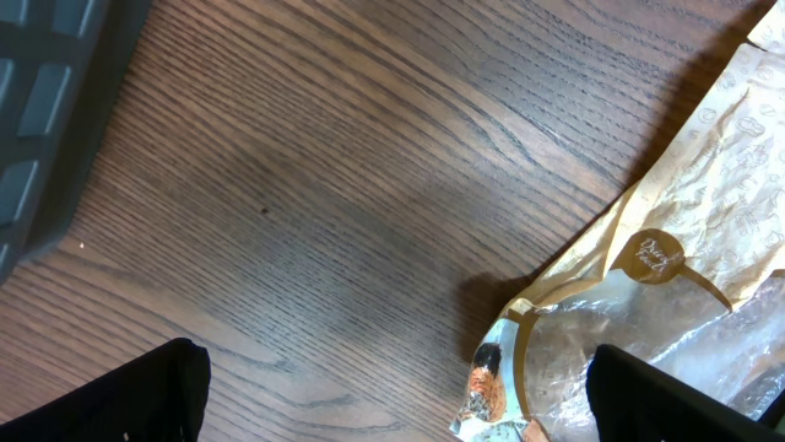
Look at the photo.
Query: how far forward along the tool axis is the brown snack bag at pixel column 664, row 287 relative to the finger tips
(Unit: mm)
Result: about 61 millimetres
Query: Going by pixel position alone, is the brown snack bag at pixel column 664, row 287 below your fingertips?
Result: no
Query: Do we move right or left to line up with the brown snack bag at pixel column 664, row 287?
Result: right
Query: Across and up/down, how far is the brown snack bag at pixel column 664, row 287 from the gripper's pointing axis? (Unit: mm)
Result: right: 109 millimetres / down: 22 millimetres
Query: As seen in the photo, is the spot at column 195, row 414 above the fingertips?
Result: no
